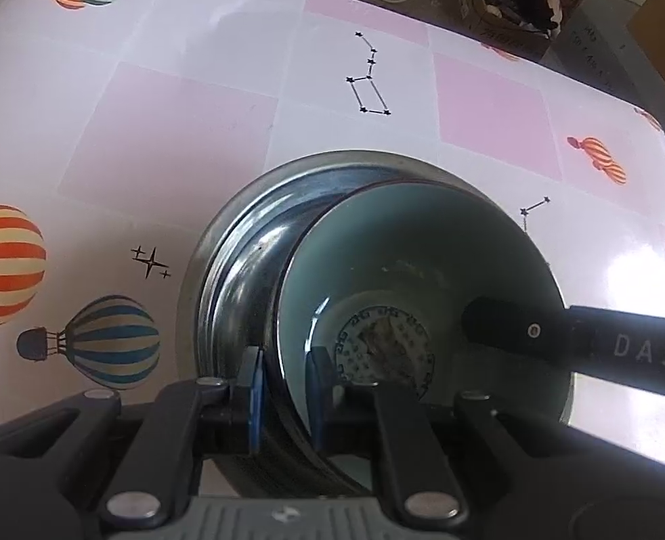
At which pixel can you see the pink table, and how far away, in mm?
(144, 103), 253 mm

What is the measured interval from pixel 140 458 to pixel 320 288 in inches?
4.73

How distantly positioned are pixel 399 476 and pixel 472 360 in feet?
0.45

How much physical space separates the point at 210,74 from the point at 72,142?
0.09 metres

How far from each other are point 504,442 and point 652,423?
26.6 centimetres

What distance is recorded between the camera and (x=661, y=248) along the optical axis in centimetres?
33.3

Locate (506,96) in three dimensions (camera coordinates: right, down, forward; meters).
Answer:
(0.133, -0.128, 0.349)

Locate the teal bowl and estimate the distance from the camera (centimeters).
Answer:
(422,254), 19.9 centimeters

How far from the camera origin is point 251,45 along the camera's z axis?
0.30 meters

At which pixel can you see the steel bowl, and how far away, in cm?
[238,254], 16.9 cm

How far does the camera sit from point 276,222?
0.18 m

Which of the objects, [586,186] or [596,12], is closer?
[586,186]

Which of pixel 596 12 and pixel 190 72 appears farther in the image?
pixel 596 12

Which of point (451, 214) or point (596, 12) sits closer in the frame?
point (451, 214)

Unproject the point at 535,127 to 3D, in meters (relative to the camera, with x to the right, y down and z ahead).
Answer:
(0.152, -0.102, 0.342)

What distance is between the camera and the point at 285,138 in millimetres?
272

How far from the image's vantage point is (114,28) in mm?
266

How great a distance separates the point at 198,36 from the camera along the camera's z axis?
286 mm

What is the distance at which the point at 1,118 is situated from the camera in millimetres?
219

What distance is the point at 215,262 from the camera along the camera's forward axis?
165mm
